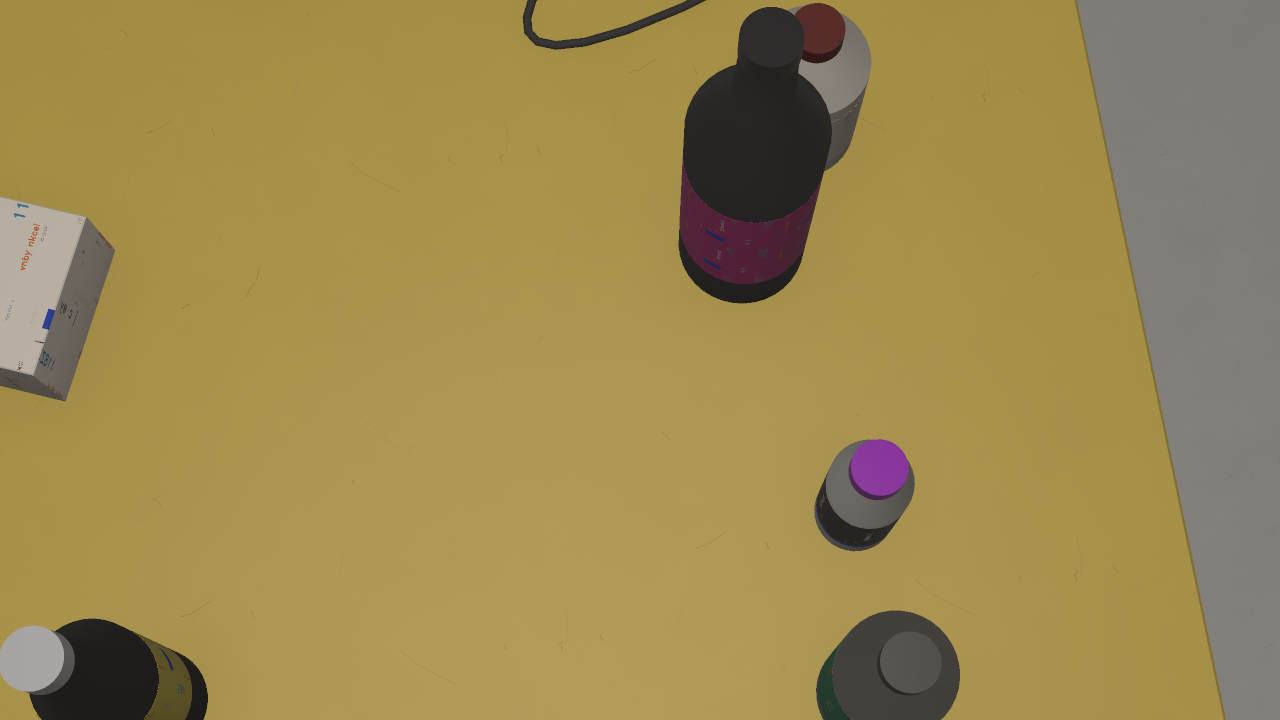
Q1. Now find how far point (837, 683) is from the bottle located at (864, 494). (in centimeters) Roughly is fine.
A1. Roughly 10 centimeters in a straight line.

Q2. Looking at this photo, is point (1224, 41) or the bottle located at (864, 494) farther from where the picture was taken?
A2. I think point (1224, 41).

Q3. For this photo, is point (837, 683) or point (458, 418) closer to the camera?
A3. That's point (837, 683).

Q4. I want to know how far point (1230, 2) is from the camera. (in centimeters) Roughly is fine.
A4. Around 207 centimeters.

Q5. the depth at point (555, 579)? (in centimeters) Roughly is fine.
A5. 113 centimeters from the camera.

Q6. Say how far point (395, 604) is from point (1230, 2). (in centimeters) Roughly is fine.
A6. I'd say 133 centimeters.

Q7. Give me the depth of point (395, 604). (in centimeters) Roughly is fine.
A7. Maybe 112 centimeters.

